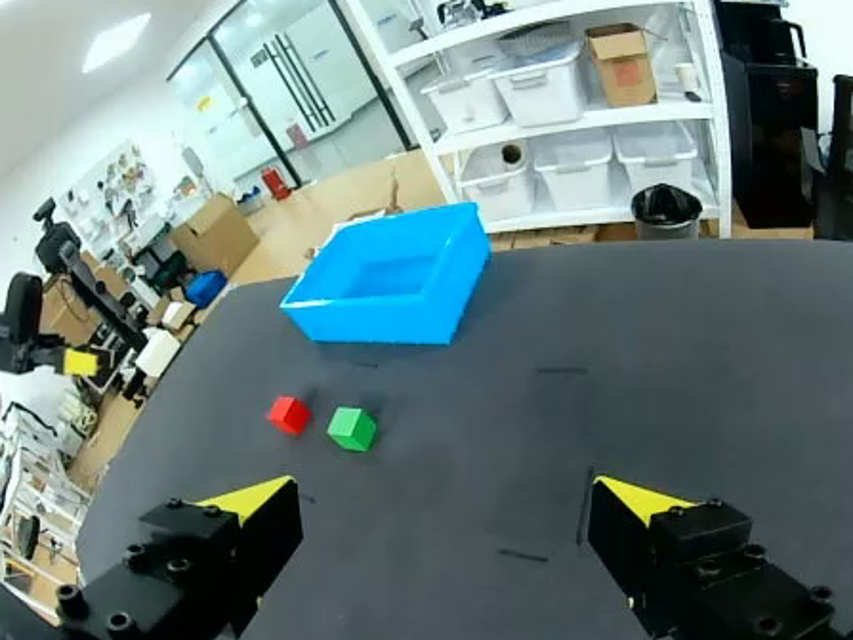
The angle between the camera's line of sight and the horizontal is 37 degrees.
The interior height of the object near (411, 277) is 7 cm.
